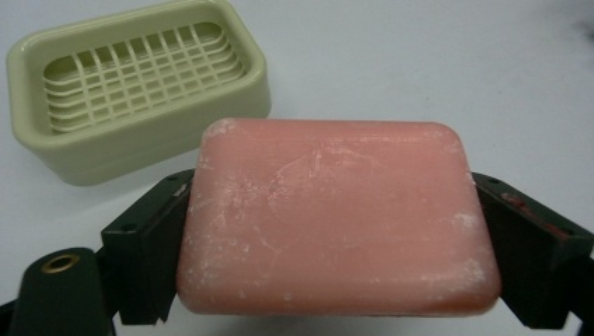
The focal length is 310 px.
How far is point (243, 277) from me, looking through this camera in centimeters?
6.4 cm
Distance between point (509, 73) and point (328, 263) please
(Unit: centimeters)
23.1 cm
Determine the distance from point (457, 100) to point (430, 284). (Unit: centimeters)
17.5 cm
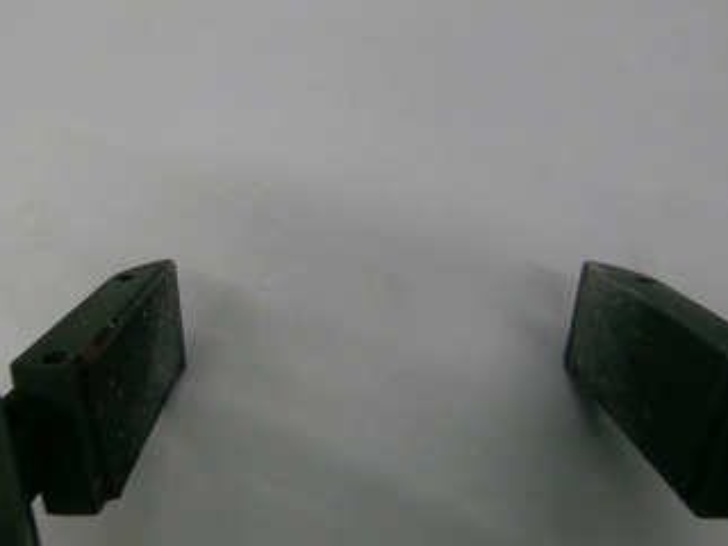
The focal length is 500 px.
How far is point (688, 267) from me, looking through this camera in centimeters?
15.6 cm
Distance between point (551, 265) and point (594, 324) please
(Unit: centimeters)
5.5 cm
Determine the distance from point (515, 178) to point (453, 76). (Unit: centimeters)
4.5 cm
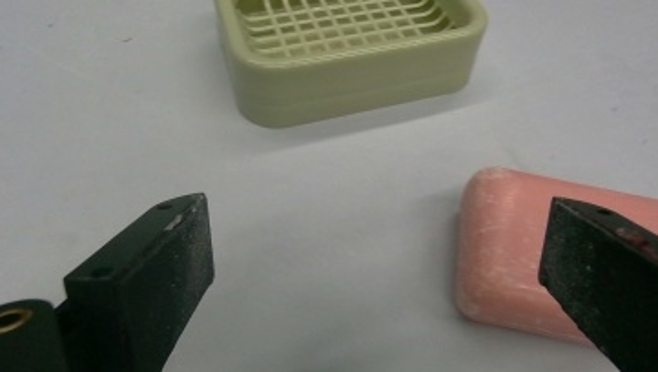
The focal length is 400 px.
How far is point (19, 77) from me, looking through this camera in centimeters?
19.5 cm
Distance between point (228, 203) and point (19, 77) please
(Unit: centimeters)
13.0 cm
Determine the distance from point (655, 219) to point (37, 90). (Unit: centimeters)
26.4 cm
